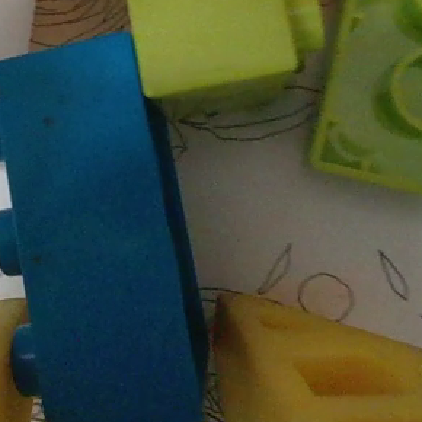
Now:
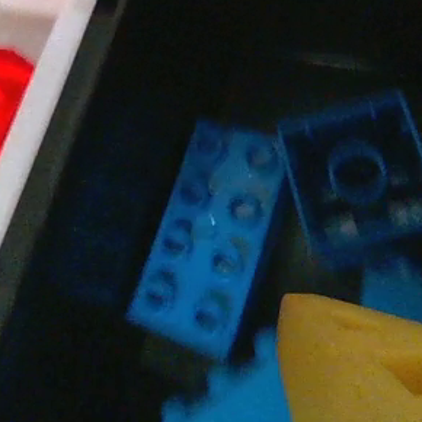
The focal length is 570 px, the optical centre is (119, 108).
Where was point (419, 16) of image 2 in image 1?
out of view
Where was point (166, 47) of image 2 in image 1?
out of view
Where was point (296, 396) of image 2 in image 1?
on the gripper
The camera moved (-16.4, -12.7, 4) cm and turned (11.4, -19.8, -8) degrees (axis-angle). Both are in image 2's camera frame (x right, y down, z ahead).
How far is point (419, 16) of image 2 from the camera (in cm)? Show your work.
In image 1: out of view, so can't triangulate
Depth ~ 14.7 cm
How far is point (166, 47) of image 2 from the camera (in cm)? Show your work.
In image 1: out of view, so can't triangulate
Depth ~ 16.5 cm
